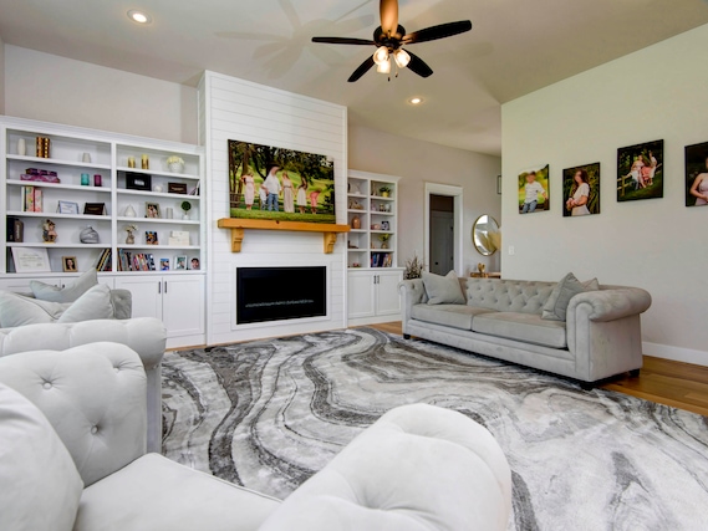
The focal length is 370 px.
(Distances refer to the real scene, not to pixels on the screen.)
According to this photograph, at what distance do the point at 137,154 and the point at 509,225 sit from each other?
16.1 feet

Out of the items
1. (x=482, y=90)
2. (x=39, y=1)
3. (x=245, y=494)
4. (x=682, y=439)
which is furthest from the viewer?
(x=482, y=90)

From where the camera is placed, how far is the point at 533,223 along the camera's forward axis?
5071mm

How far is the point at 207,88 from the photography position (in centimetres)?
434

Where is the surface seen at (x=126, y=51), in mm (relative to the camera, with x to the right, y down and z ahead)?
(-2421, -2274, 3869)

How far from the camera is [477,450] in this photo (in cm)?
68

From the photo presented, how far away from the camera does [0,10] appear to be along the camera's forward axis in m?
3.19

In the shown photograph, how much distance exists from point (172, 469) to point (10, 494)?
0.53 m

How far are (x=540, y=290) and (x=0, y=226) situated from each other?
532 cm

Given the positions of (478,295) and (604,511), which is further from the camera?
(478,295)

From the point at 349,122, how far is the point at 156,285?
3.86 meters

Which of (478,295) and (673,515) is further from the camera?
(478,295)

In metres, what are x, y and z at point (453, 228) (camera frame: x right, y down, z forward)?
(2.07, -0.78, 7.91)

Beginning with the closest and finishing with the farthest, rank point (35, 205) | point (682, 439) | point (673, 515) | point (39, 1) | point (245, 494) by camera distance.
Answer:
1. point (245, 494)
2. point (673, 515)
3. point (682, 439)
4. point (39, 1)
5. point (35, 205)

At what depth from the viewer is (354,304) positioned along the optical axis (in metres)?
5.67

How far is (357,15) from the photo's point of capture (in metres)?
3.37

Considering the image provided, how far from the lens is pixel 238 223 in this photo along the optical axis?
14.2ft

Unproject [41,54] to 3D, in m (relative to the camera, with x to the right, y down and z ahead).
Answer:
(-3.36, -2.27, 3.88)

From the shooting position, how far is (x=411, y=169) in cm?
690

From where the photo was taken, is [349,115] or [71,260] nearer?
[71,260]

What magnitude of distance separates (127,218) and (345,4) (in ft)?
10.1

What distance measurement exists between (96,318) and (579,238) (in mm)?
4886

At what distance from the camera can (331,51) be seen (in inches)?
154
